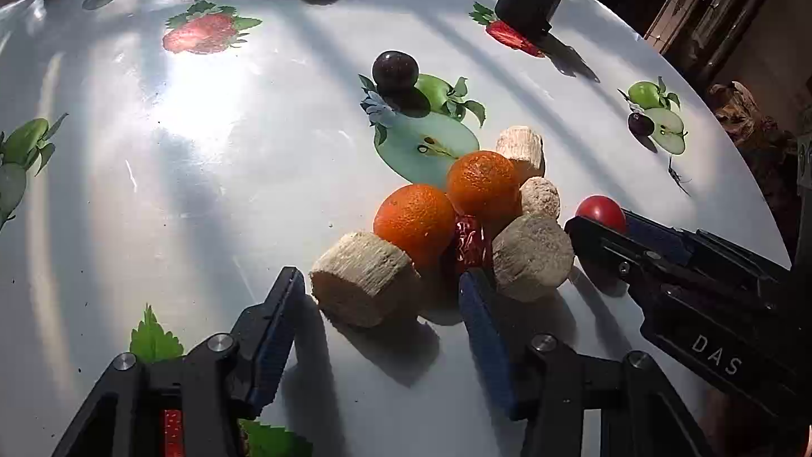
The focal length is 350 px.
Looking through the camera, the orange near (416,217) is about 4.7 inches away.
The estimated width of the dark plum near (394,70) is 1.0 inches.
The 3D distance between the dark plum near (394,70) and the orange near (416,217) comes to 3.8 inches.
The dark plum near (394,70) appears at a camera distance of 7.2 inches.
